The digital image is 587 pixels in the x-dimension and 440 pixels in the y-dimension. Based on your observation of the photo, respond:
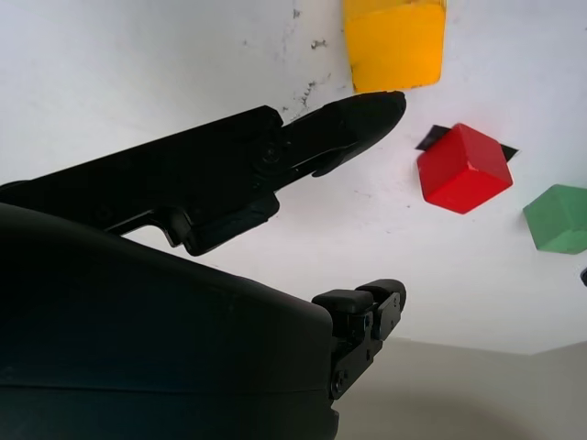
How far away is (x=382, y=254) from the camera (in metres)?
0.485

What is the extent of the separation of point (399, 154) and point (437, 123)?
0.043m

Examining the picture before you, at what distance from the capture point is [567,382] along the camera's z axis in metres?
1.112

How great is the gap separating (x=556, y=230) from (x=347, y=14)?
11.66 inches

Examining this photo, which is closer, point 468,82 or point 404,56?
point 404,56

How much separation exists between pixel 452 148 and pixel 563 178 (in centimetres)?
14.5

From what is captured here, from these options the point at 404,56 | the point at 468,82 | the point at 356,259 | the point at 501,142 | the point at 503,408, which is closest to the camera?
the point at 404,56

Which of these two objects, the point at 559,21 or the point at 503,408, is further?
the point at 503,408

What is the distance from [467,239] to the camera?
1.453 ft

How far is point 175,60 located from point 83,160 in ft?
0.528

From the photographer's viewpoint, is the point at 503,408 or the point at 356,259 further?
the point at 503,408

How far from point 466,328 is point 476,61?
26.94 inches

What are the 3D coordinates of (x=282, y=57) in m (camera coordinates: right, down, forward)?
(-0.013, -0.110, 0.241)

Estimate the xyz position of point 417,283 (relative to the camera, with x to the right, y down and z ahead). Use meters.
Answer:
(0.185, 0.100, 0.573)

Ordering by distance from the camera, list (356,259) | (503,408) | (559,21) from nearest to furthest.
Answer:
(559,21) < (356,259) < (503,408)

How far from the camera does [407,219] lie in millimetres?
408

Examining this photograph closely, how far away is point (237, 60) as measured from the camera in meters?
0.244

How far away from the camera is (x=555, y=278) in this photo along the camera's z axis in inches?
20.99

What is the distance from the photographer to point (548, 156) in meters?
0.312

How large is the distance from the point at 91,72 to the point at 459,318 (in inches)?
28.62

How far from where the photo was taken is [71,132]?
30.9 cm

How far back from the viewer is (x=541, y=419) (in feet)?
3.443

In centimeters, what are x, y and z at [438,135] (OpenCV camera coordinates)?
(11.3, -7.0, 29.5)
